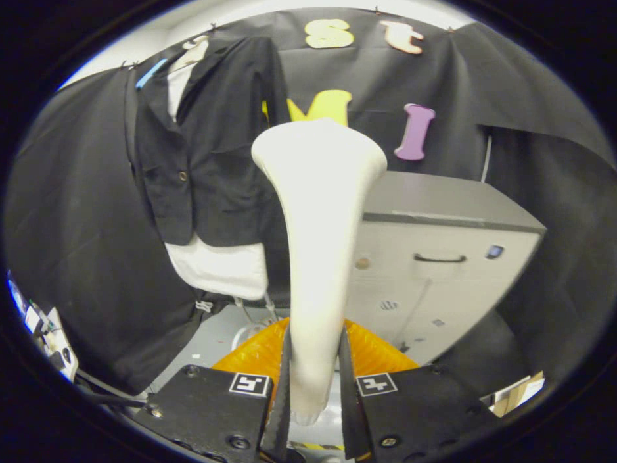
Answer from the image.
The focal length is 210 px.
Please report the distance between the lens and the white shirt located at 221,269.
507 mm
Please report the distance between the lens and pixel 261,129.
380 mm
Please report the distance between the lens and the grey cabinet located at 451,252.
332 mm
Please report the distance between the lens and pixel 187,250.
496 mm
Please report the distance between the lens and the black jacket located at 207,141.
367 mm
